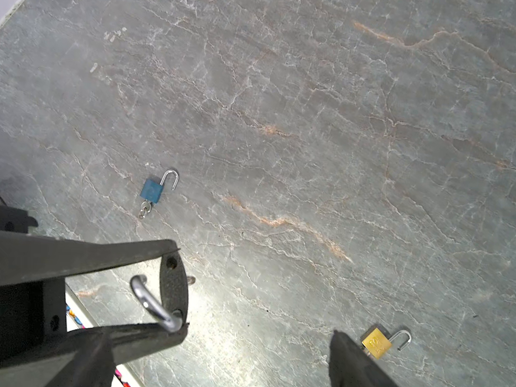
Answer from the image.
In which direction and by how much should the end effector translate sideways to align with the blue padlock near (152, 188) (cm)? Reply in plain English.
To be in line with the blue padlock near (152, 188), the fingertips should slide 8.7cm left.
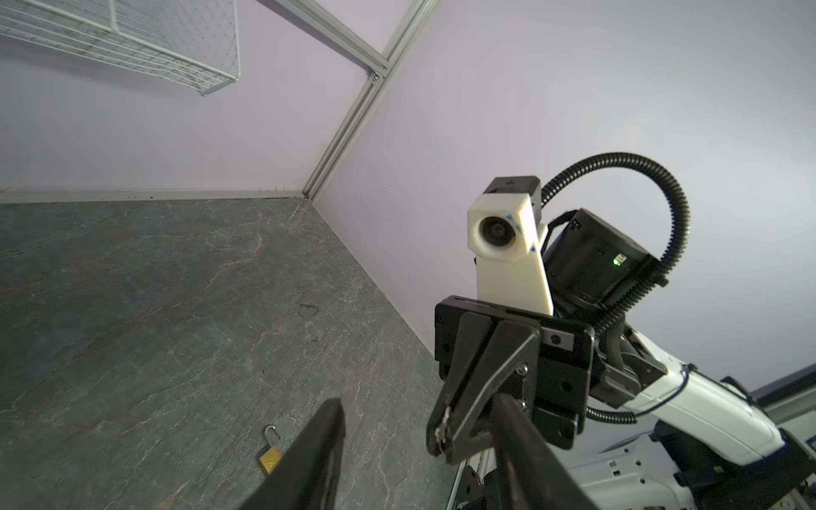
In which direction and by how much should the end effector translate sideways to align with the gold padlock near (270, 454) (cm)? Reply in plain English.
To be in line with the gold padlock near (270, 454), the fingertips should slide 18.2cm left.
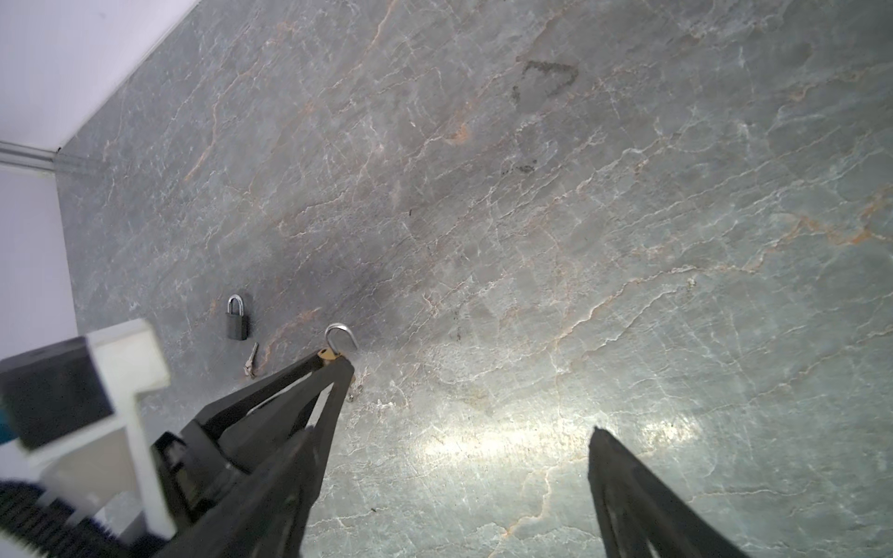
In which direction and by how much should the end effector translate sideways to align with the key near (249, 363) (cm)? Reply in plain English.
To be in line with the key near (249, 363), the fingertips should slide 24.3cm left.
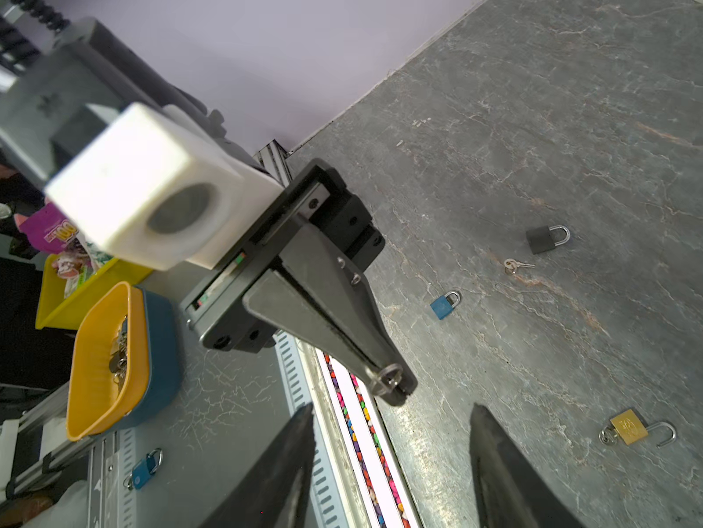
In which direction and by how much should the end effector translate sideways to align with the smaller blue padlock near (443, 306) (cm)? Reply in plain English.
To be in line with the smaller blue padlock near (443, 306), the fingertips should slide 7.9cm right.
